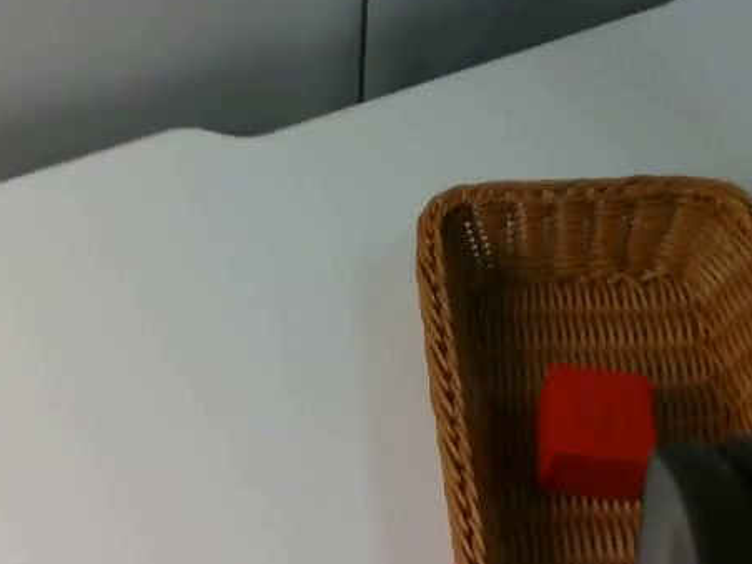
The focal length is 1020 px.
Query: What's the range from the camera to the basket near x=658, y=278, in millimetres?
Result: Roughly 620mm.
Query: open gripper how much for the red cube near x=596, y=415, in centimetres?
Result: Somewhere near 5.7cm.
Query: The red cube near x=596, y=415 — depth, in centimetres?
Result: Roughly 51.4cm from the viewpoint.
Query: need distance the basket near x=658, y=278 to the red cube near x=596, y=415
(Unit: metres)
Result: Approximately 0.138m.
